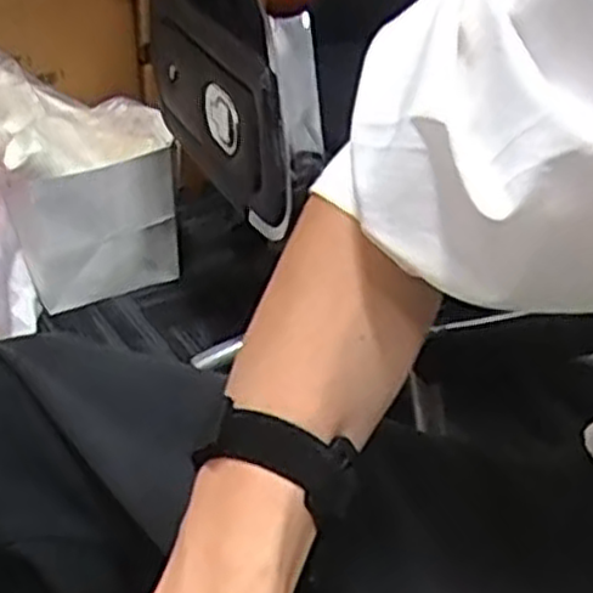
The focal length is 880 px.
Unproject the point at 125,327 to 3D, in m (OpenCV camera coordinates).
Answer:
(-0.306, 0.055, 1.549)

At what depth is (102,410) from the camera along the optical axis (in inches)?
18.55

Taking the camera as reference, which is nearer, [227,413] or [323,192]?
[227,413]

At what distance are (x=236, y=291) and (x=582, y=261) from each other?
130.5 centimetres

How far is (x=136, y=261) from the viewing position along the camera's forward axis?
5.165 ft

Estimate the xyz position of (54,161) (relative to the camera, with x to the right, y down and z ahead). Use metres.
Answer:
(-0.384, -0.213, 1.388)

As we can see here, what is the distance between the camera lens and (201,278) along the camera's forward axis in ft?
5.461

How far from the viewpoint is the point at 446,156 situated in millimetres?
318

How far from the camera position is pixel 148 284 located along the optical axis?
5.315 ft

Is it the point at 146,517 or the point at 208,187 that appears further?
the point at 208,187

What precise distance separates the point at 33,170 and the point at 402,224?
1.166 m

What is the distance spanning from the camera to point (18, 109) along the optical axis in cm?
141.2

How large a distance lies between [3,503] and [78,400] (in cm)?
6.9

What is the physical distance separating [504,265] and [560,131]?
46mm

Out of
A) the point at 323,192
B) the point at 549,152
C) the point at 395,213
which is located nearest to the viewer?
the point at 549,152

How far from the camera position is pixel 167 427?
464mm

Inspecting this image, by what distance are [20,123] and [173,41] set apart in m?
0.389

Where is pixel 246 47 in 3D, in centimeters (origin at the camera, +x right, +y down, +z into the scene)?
(-7.2, -33.1, 123.2)

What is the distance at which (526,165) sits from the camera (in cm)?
30.4

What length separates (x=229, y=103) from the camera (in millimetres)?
1005

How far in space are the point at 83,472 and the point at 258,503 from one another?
0.515ft

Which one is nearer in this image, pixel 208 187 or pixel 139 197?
pixel 139 197

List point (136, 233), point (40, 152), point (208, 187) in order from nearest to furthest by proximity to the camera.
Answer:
point (40, 152) < point (136, 233) < point (208, 187)
